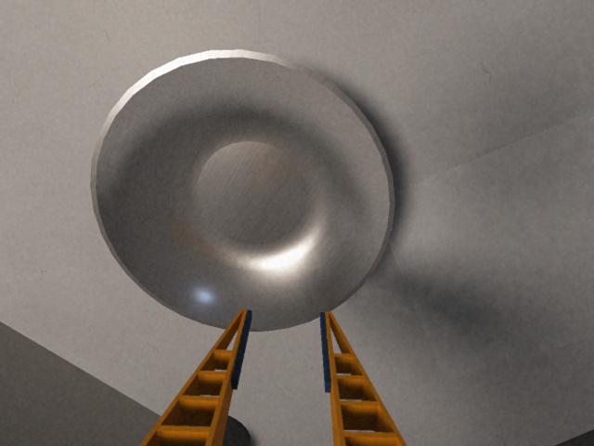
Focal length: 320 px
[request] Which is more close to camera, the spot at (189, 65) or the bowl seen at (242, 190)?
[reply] The spot at (189, 65)
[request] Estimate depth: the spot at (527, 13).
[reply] Roughly 0.178 m
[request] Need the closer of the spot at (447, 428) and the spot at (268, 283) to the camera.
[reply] The spot at (268, 283)
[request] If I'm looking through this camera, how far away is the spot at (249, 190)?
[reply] Roughly 0.219 m
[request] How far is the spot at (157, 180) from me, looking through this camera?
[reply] Roughly 0.207 m
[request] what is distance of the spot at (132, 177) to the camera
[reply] Roughly 0.196 m
